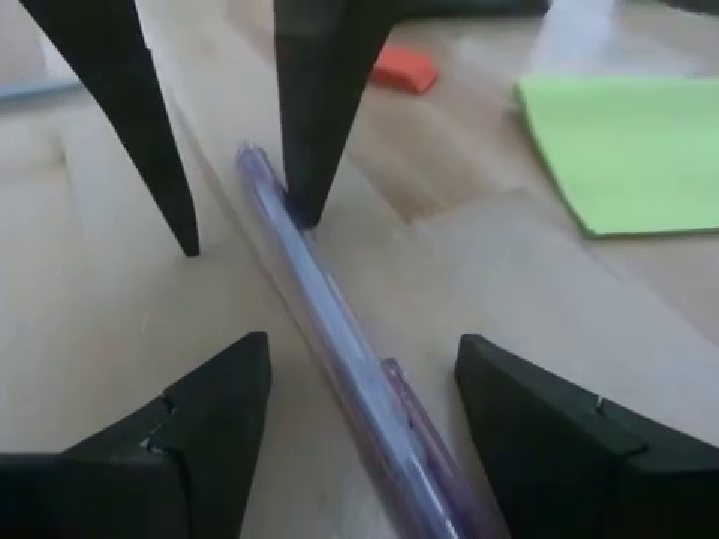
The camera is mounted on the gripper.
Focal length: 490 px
Q: What's the z-distance of pixel column 420, row 466 from the camera, in cm?
A: 10
Q: What's the z-distance of the orange eraser at column 405, row 68 from the camera, in cm?
A: 21
Q: What's the z-distance of pixel column 715, row 294 from the camera, in cm?
A: 14
Q: What's the z-distance of pixel column 593, row 327 from the camera, in cm?
A: 13
Q: What's the z-distance of pixel column 637, row 352 from the camera, in cm?
A: 12
Q: What's the z-distance of pixel column 114, row 442 from the camera, in cm?
A: 6
Q: Estimate the distance that separates the orange eraser at column 405, row 68 and pixel column 637, row 352. Answer in cm.
A: 14
